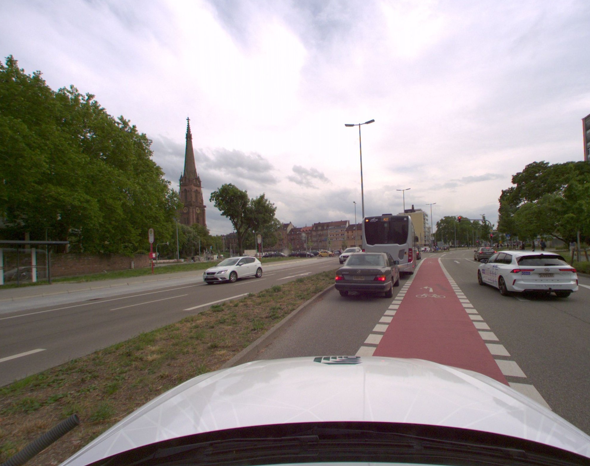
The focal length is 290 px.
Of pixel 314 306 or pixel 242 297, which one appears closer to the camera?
pixel 314 306

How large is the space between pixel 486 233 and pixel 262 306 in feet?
166

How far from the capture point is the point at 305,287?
11.3 meters

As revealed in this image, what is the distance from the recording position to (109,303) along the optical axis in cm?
1186

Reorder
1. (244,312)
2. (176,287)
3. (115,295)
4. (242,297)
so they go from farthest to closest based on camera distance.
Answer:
(176,287)
(115,295)
(242,297)
(244,312)

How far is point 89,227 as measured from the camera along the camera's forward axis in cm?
2929

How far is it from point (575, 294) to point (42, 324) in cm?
1442

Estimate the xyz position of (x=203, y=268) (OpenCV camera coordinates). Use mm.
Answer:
(-8478, 3425, 28697)

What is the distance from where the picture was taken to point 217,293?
39.4 ft

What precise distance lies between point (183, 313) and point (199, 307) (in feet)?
2.19

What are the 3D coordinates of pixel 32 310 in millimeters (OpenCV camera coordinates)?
(-9411, 2845, 11726)

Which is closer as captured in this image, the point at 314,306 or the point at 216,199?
the point at 314,306

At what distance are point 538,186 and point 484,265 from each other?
66.3 metres

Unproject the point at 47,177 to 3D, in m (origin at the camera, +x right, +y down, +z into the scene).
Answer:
(-21.75, -4.79, 29.29)

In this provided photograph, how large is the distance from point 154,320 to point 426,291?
26.9ft

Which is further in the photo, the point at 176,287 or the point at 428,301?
the point at 176,287

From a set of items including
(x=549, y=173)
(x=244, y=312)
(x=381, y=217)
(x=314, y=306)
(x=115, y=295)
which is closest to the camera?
(x=244, y=312)

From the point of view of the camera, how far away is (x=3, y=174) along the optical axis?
20.5m

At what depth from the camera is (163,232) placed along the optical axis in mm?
45345

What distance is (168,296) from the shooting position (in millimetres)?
12472

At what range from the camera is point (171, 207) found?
49198 millimetres

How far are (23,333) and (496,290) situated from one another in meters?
13.3

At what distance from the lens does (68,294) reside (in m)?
16.0
